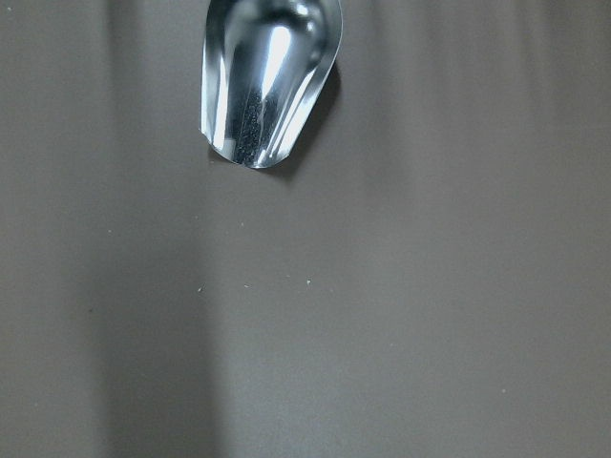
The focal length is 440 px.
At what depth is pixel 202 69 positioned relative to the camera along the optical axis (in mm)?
320

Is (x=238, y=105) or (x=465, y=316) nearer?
(x=238, y=105)

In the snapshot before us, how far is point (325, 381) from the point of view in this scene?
34.4cm

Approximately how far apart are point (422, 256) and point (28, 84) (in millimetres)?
334

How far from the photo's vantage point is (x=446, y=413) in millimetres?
348

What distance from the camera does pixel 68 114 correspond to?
1.114 ft

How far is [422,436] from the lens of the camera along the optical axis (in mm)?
346

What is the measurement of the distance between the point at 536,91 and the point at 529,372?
0.227 m

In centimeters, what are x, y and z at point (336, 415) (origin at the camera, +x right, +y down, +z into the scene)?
(2.3, 14.6, 34.3)

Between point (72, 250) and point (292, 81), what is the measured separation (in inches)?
8.28

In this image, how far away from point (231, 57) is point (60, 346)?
0.252 meters

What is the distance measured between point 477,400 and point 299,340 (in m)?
0.150

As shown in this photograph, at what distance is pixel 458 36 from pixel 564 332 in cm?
25.4

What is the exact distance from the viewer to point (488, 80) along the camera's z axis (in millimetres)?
357

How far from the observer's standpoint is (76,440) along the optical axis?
1.092 ft

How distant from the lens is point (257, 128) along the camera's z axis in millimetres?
331

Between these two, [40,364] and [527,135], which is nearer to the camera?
[40,364]

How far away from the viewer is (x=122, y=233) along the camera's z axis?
1.113ft

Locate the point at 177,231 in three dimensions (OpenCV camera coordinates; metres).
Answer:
(-0.100, 0.003, 0.341)

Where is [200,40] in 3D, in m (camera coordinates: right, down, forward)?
(-0.083, -0.147, 0.347)
